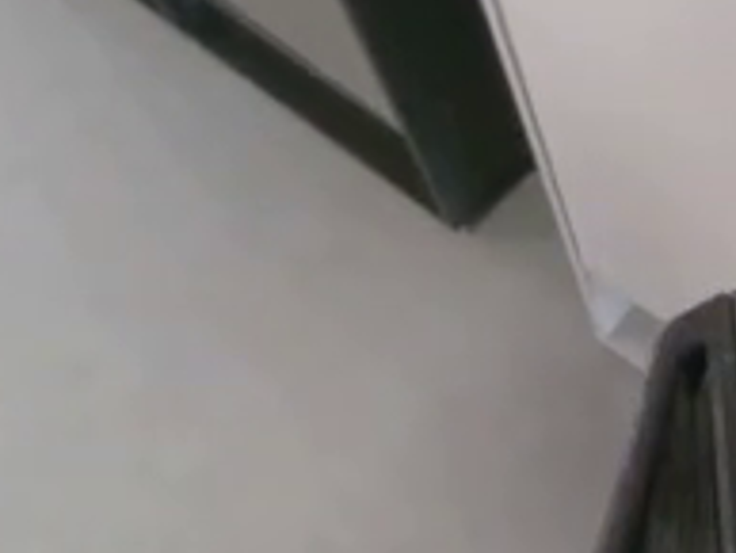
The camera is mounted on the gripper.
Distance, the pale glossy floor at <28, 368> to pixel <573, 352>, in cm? About 56.0 cm.
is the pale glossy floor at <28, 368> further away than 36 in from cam Yes
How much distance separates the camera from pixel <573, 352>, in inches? 44.5 in from the camera.
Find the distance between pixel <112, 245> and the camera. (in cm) It's 137.9 cm away.
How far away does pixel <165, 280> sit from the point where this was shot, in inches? That's 52.7 in.
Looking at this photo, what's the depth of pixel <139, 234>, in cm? That's 137.4 cm.
